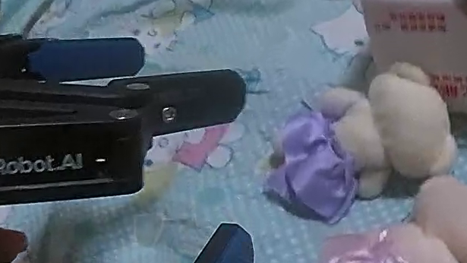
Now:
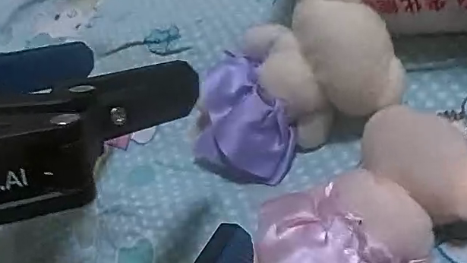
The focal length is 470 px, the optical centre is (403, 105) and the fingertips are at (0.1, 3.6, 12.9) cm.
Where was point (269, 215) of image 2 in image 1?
[331, 248]
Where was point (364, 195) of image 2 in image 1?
[412, 244]
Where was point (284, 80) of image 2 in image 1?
[355, 139]
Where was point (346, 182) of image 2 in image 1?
[398, 231]
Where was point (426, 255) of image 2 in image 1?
out of view
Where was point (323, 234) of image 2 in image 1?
out of view
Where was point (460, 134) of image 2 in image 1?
out of view
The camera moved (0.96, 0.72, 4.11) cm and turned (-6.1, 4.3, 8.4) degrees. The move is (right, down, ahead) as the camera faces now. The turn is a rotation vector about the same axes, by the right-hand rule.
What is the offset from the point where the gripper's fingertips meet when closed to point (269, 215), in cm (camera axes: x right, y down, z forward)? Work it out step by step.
Same point in image 1: (331, 248)
Lens distortion: too large to triangulate
Estimated depth ~ 16.2 cm
Right of the camera ~ -4.9 cm
Down from the camera ~ 4.0 cm
From the fingertips = (right, down, depth) - fingertips = (-4.9, 4.0, 16.2) - (0.1, 3.6, 12.9) = (-5.0, 0.4, 3.3) cm
Between the fingers? no
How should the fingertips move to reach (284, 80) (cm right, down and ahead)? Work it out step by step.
Same point in image 1: (355, 139)
Lens distortion: too large to triangulate
Estimated depth ~ 19.6 cm
Right of the camera = (x - centre x) * depth / focal length = (284 - 403) * 19.6 / 470 = -5.0 cm
Down from the camera = (y - centre y) * depth / focal length = (80 - 105) * 19.6 / 470 = -1.0 cm
From the fingertips = (right, down, depth) - fingertips = (-5.0, -1.0, 19.6) - (0.1, 3.6, 12.9) = (-5.1, -4.6, 6.7) cm
Between the fingers? no
